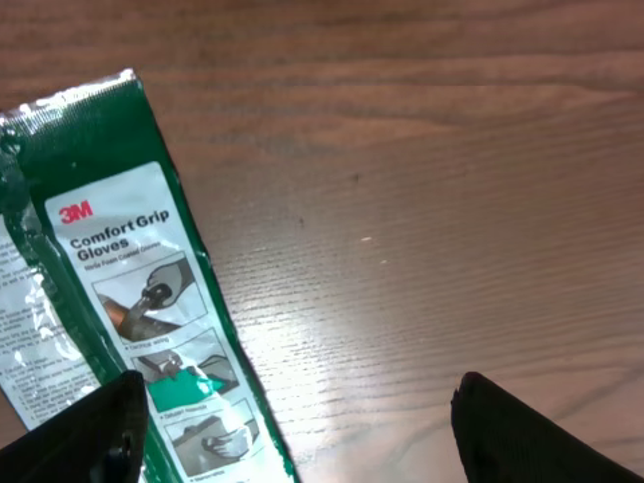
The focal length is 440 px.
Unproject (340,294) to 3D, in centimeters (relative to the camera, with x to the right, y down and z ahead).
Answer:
(1.0, 3.1, 25.7)

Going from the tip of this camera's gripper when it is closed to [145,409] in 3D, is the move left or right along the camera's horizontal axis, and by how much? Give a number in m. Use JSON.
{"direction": "left", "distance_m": 0.035}

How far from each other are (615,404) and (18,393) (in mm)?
385

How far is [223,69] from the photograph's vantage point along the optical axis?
0.701 feet

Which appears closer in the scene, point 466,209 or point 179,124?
point 179,124

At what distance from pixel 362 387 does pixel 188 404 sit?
0.107 meters

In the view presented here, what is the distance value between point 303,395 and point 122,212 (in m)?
0.154

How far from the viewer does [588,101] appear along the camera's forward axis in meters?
0.248

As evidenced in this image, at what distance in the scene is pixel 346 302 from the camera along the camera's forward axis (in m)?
0.260

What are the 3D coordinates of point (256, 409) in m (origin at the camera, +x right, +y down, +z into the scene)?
(-0.039, 0.101, 0.258)

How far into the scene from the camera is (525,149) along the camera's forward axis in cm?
25.0

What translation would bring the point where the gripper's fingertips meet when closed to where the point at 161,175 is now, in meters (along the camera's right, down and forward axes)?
(-0.076, -0.068, 0.124)

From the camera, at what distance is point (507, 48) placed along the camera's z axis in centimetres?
23.3

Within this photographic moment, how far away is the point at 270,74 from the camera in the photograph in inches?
8.57

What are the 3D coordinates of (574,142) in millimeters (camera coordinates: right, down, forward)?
(143, -56, 254)

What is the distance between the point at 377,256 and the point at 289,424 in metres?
0.123

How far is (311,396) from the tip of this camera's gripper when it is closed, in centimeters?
19.0

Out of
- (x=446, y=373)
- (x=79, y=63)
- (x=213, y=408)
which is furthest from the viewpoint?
(x=446, y=373)

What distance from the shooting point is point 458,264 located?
0.264 meters

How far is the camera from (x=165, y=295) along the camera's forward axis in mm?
228

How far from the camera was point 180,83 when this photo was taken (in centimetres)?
21.2

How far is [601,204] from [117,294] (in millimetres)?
282

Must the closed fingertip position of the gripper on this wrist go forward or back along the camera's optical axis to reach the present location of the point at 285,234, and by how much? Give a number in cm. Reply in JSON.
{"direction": "forward", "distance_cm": 14.7}

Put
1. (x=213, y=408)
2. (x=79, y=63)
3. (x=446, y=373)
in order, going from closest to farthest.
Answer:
(x=79, y=63) < (x=213, y=408) < (x=446, y=373)

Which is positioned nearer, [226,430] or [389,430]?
[226,430]

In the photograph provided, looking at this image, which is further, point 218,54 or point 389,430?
point 389,430

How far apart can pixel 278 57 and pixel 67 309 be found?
17.0 cm
